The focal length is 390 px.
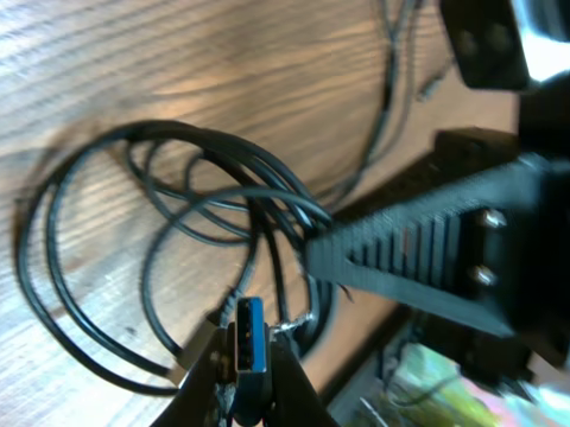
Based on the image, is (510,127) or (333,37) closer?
(333,37)

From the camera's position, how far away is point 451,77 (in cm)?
46.1

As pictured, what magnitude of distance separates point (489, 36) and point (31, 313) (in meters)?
0.23

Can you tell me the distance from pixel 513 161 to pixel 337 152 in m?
0.21

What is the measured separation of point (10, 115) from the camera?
0.15 meters

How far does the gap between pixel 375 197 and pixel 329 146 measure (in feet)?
0.59

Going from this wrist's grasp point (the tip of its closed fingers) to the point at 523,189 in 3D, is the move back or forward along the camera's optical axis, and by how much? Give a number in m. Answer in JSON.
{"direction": "forward", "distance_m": 0.035}

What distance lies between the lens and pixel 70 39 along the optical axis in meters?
0.16

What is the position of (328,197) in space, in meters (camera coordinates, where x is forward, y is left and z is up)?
(0.340, -0.037, 0.014)

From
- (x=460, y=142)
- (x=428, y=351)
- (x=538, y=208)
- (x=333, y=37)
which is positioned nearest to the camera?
(x=538, y=208)

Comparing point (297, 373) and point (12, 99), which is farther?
point (12, 99)

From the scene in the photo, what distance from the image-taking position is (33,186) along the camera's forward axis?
0.16m

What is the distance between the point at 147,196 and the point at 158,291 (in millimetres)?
62

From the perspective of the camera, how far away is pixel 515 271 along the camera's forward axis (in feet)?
0.46

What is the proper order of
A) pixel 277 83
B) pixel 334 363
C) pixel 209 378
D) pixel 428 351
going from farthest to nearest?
1. pixel 428 351
2. pixel 334 363
3. pixel 277 83
4. pixel 209 378

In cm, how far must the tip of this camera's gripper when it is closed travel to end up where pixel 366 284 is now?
6.3

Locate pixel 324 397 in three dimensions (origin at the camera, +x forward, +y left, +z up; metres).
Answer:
(0.445, -0.045, -0.212)

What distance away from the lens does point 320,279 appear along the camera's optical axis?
0.481 ft

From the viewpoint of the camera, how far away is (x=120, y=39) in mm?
173

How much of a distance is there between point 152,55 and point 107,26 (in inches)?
0.98

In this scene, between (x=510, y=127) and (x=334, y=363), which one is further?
(x=510, y=127)

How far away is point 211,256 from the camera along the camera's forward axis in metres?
0.26

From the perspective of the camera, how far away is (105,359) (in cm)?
21.5

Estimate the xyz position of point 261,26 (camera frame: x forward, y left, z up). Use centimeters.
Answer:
(23.3, 1.4, 11.3)

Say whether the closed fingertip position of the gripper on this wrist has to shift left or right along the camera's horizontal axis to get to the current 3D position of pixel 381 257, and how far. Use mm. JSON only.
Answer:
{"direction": "right", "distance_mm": 43}

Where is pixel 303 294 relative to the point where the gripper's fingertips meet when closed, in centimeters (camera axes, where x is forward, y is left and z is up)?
(25.9, -2.4, -4.0)

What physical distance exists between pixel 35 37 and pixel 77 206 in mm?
75
